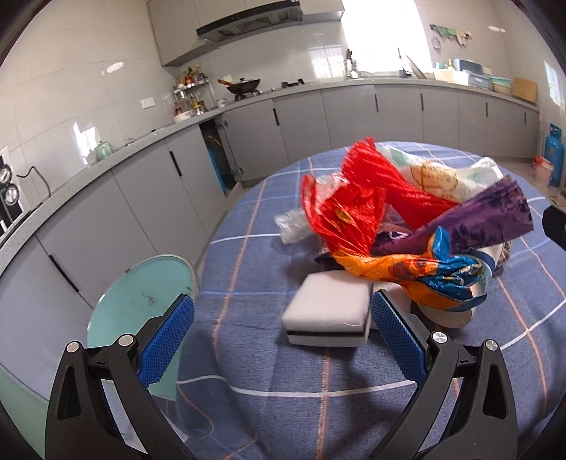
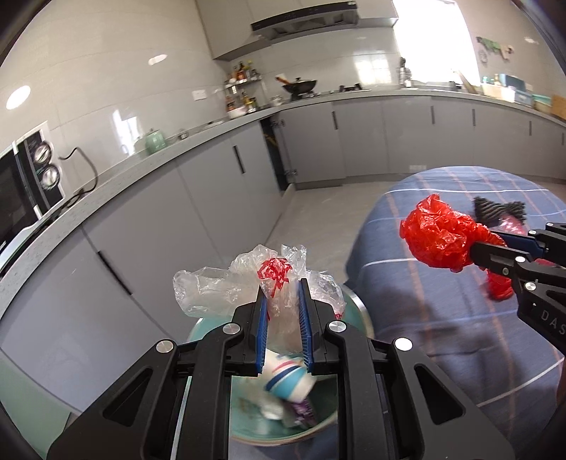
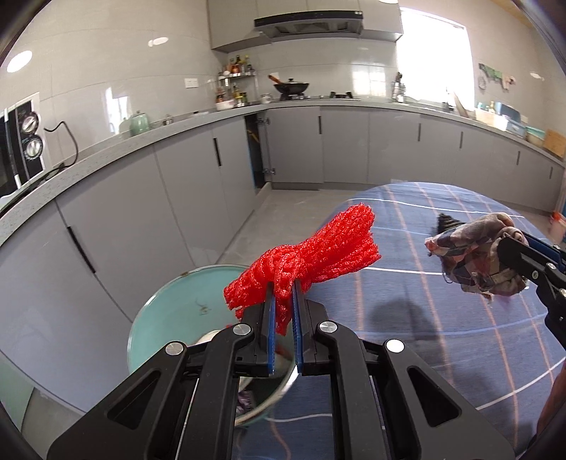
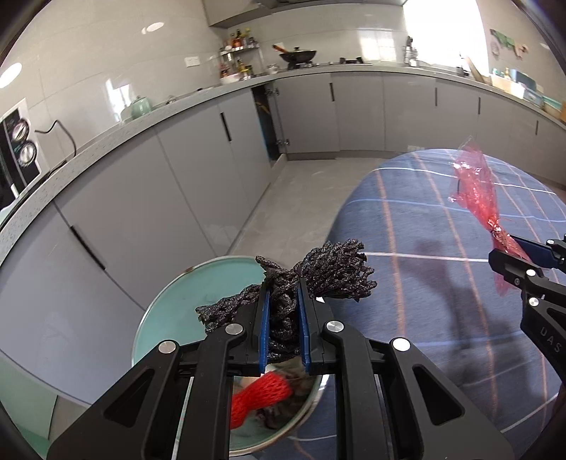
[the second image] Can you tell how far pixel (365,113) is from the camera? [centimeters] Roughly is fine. Maybe 139 centimeters.
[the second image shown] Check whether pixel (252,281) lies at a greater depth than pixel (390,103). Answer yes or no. No.
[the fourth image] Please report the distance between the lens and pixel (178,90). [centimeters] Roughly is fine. Roughly 120 centimeters.
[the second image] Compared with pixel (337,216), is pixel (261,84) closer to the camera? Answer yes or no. No.
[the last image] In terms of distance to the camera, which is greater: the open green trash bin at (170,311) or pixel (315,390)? I'd go with the open green trash bin at (170,311).
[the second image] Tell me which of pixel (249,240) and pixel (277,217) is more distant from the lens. I'd go with pixel (277,217).
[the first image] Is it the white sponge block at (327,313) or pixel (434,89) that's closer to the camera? The nearer one is the white sponge block at (327,313).
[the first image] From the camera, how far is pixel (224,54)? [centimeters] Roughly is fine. It's 163 centimeters away.
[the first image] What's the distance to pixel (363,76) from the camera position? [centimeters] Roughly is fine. Approximately 166 centimeters.
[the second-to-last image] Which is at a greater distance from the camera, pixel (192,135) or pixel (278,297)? The farther one is pixel (192,135).
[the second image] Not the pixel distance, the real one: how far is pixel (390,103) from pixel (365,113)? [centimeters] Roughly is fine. approx 23 centimeters
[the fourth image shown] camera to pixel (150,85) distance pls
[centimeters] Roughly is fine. About 96 centimeters.
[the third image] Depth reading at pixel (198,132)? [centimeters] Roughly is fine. 83 centimeters.
